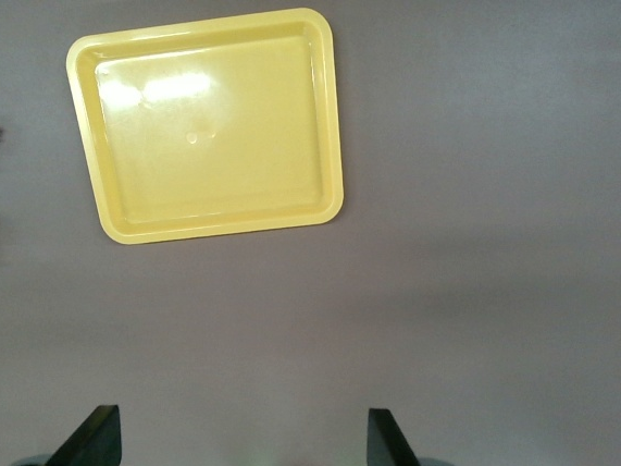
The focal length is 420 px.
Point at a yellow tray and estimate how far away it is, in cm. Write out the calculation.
Pixel: (209, 117)
Edges: (83, 143), (336, 112)
Apparent size = sqrt((336 - 83)^2 + (143 - 112)^2) = 255 px
Actual size ≈ 33.4 cm
Distance from the camera = focal length * actual size / apparent size = 420 * 33.4 / 255 = 55.0 cm
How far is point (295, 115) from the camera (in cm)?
56.2
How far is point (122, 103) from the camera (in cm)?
56.1
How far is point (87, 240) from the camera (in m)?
0.612
